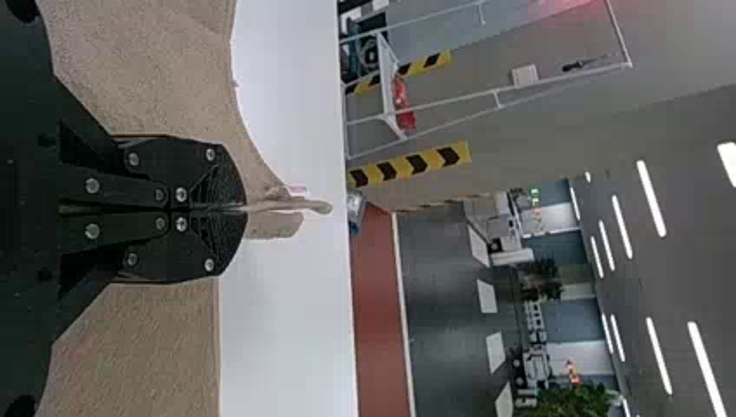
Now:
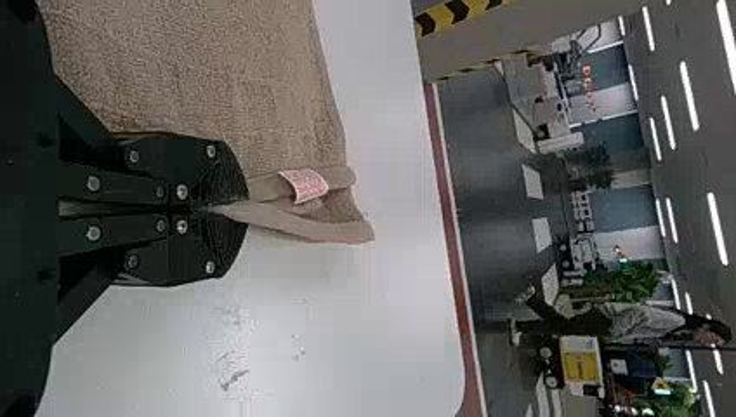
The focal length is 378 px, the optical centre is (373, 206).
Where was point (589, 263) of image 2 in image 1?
[542, 381]
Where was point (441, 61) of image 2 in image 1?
[402, 198]
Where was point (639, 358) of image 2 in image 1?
out of view
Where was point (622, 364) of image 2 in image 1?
out of view
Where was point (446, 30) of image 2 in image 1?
[407, 178]
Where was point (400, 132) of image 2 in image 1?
out of view
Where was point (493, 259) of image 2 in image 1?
[446, 388]
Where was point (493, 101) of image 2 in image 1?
[450, 220]
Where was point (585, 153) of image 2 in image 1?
[536, 264]
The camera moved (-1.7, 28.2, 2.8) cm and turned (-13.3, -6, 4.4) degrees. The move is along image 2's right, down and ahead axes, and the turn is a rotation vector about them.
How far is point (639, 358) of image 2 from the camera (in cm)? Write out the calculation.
Match in image 1: out of view, so can't triangulate
Estimated depth ≈ 990.7 cm
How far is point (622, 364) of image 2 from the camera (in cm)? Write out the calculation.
Match in image 1: out of view, so can't triangulate
Estimated depth ≈ 1006.2 cm
